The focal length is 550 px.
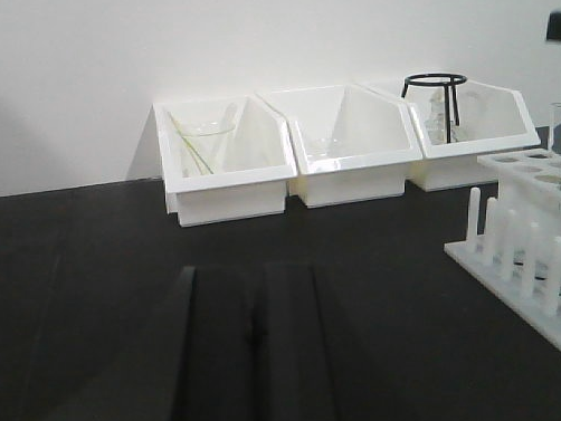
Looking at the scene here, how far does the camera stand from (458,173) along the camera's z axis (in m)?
0.721

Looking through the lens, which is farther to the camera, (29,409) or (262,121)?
(262,121)

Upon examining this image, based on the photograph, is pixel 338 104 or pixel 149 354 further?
pixel 338 104

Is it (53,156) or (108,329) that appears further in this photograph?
(53,156)

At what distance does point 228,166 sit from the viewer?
0.785 m

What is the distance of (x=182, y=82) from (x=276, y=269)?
731mm

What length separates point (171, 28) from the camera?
76.5 cm

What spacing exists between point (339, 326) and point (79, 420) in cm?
4.5

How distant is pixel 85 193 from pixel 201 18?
30.3 cm

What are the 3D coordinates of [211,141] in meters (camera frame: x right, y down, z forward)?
(-0.088, -0.089, 0.702)

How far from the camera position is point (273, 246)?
59.7cm

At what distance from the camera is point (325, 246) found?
1.939 feet

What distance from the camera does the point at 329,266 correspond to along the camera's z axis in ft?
1.807

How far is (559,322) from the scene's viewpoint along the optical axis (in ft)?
1.445

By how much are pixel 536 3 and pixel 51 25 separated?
0.750m

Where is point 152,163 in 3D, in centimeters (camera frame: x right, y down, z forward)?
(-19.6, -7.1, 83.1)

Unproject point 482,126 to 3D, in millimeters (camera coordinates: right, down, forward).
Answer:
(282, -118, 788)

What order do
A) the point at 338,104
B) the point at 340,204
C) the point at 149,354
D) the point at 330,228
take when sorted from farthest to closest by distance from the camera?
the point at 338,104 → the point at 340,204 → the point at 330,228 → the point at 149,354

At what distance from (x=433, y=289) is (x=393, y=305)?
0.045 metres

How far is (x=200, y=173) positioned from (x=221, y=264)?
17.3 cm

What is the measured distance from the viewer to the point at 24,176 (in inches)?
31.10

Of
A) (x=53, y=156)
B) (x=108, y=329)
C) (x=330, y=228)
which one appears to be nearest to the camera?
(x=108, y=329)

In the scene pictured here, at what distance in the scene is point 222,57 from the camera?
0.799 m
